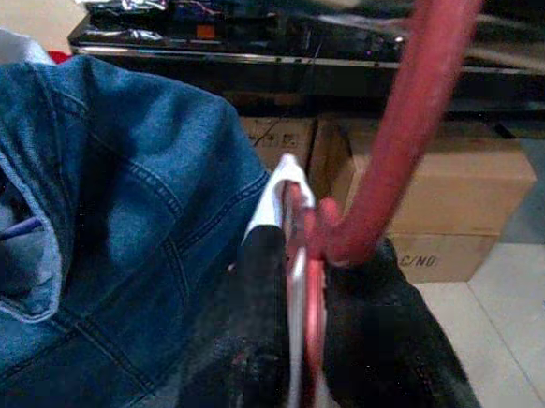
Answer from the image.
Q: Which one's further back, point column 541, row 374 or point column 378, row 264?
A: point column 541, row 374
Q: Which one's further back, point column 305, row 69 or point column 240, row 319?
A: point column 305, row 69
Q: Depth to point column 471, row 289, please. I need it in cm. A rough figure will do. Digits only.
A: 111
